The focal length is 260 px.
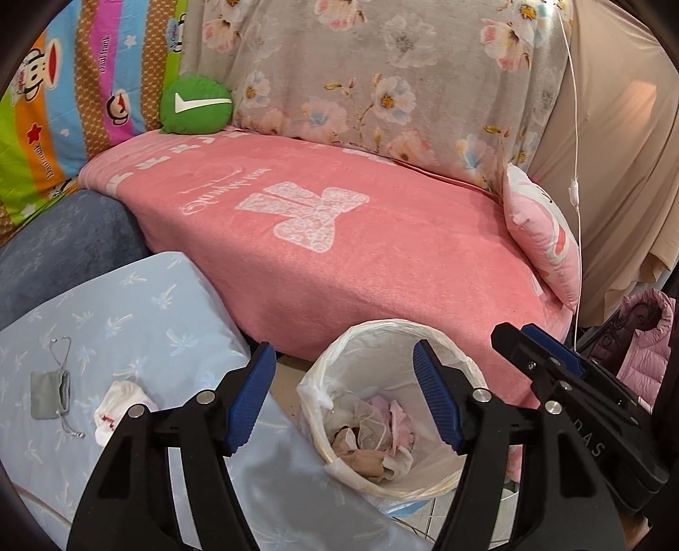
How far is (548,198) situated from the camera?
0.566m

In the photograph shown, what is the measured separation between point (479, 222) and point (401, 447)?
1.914 ft

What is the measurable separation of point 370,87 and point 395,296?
0.754 metres

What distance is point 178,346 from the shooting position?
0.279 m

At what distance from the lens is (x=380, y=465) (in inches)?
12.74

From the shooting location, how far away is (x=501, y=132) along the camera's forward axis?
0.656m

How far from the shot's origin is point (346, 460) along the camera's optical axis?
317 mm

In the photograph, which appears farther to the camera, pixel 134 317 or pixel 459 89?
pixel 459 89

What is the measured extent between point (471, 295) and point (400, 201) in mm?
318

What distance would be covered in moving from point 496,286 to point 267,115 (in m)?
1.040

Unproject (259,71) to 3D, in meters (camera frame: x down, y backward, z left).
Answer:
(-0.817, -0.758, 0.342)

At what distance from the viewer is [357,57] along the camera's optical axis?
650 mm

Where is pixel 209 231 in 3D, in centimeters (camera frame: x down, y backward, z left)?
(-8.1, -41.7, 24.3)

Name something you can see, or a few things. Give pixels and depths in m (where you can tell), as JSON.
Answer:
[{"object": "lined bin", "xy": [394, 407], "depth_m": 0.434}, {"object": "grey drawstring pouch", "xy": [49, 394]}, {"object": "small white sock", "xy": [121, 407]}, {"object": "pale blue cushion", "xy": [140, 313], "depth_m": 0.293}]

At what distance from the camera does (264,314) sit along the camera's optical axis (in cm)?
46.3

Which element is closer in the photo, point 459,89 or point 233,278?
point 233,278

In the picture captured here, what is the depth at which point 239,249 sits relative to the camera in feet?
1.346

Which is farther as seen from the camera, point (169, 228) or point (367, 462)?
point (169, 228)
